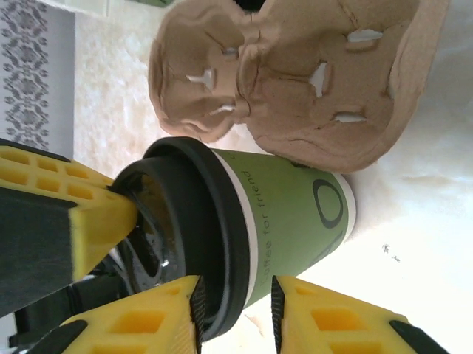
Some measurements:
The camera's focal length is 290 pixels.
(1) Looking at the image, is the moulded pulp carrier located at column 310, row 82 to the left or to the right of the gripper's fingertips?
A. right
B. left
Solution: A
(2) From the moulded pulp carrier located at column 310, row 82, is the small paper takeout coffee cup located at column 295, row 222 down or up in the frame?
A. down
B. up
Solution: A
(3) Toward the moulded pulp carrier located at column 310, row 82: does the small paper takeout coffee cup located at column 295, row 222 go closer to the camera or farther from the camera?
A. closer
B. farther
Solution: B
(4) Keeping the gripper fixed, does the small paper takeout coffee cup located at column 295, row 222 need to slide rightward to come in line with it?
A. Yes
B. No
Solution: B
